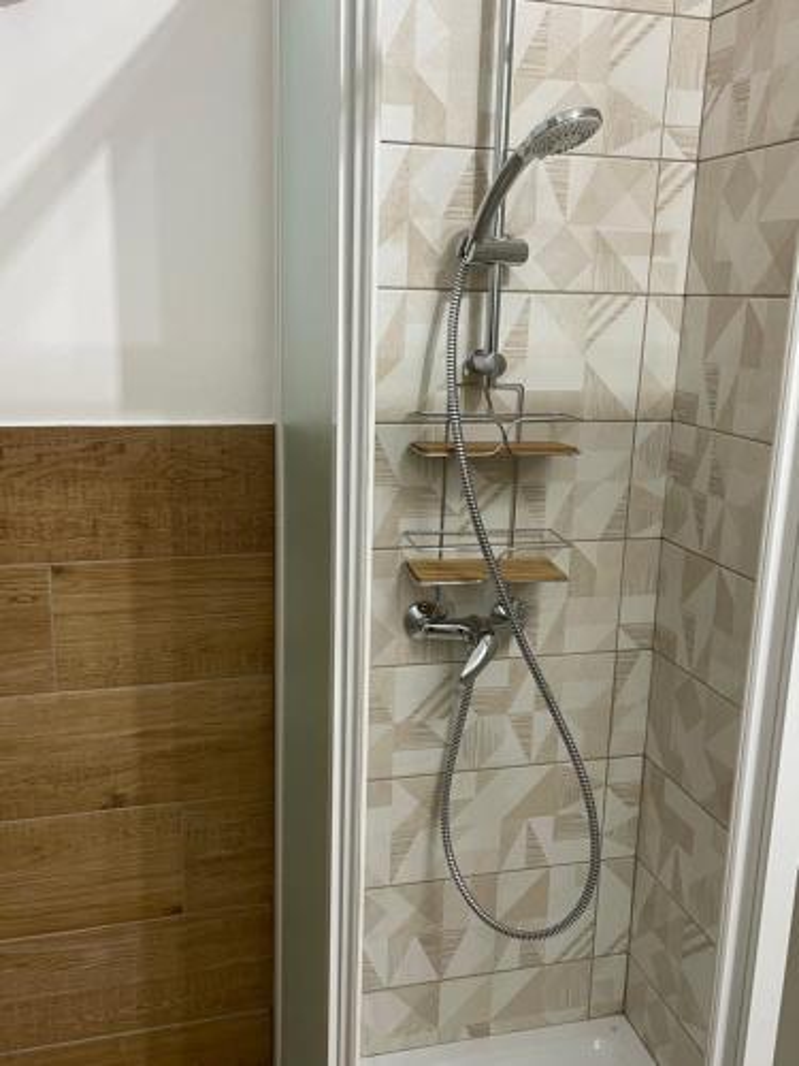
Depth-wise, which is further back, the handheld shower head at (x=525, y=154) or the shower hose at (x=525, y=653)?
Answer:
The shower hose.
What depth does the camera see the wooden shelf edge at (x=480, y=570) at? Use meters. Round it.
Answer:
2.3 m.
